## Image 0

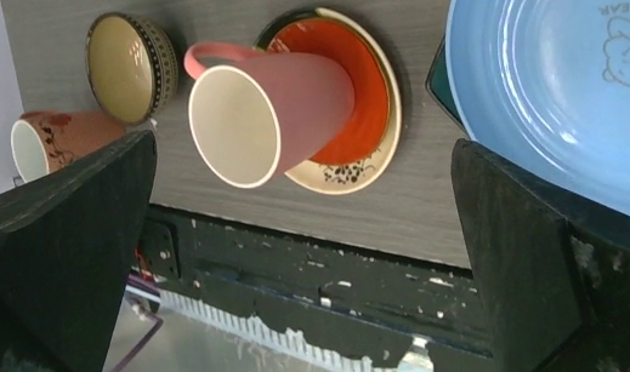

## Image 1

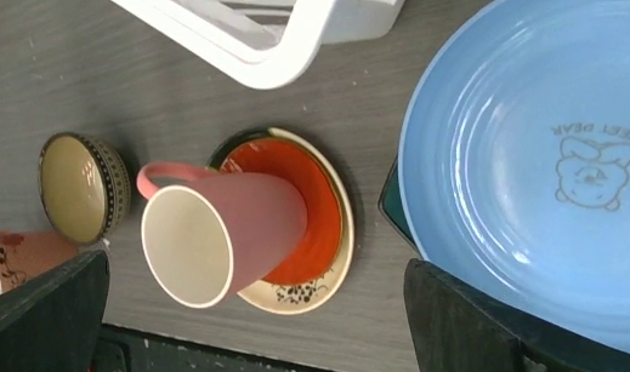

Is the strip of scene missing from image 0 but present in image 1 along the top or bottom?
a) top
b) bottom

a

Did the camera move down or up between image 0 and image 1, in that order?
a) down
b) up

b

